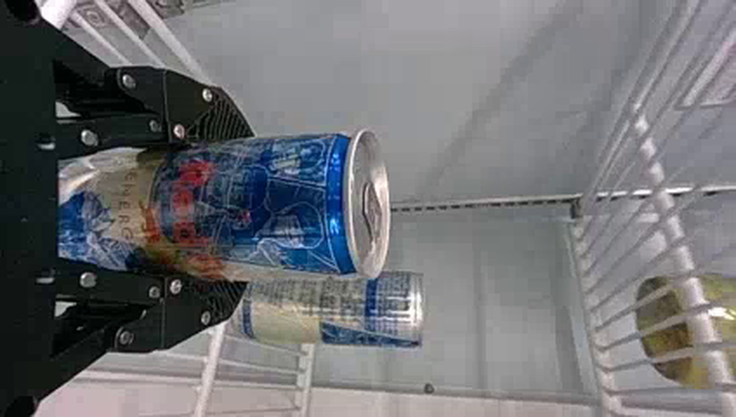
- The surface at (165, 221) and the surface at (424, 127): which one is nearer to the camera?
- The surface at (165, 221)
- The surface at (545, 145) and the surface at (422, 386): which one is nearer to the camera?
- The surface at (545, 145)
- The surface at (665, 358) and the surface at (618, 125): which one is nearer to the camera?
- The surface at (665, 358)
